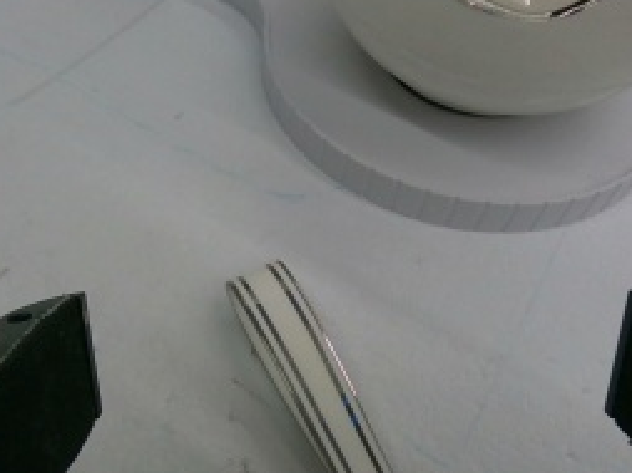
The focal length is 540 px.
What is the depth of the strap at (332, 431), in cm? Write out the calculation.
True size: about 1.6 cm
Endpoints: (312, 443), (365, 414)
Size in the image = sqrt((365 - 312)^2 + (443 - 414)^2) = 60 px
Depth = focal length * true size / size in the image = 540 * 1.6 / 60 = 14.4 cm
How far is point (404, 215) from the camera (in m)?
0.192
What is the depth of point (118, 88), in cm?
21.8
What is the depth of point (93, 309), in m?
0.168
